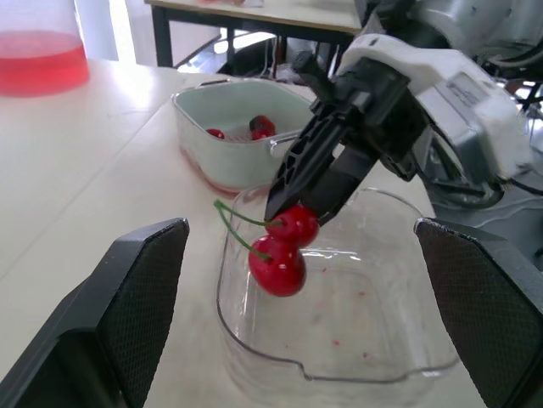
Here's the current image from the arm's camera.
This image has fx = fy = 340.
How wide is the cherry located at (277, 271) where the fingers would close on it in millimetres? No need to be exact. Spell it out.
thirty-six millimetres
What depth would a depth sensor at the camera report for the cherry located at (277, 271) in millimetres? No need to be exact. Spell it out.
one hundred ninety millimetres
